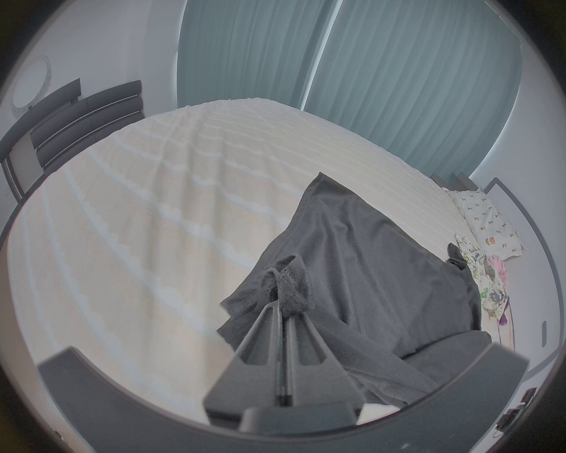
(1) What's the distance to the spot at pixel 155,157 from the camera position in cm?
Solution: 22.9
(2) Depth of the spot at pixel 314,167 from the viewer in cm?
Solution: 33.8
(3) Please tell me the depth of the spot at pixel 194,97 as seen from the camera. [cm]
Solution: 131.9
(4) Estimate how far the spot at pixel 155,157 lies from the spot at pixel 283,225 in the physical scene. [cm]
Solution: 28.4
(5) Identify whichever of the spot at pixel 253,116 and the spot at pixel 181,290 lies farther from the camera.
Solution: spot at pixel 253,116
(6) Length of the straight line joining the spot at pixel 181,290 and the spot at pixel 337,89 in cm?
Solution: 153.0
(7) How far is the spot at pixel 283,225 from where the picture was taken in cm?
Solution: 20.4
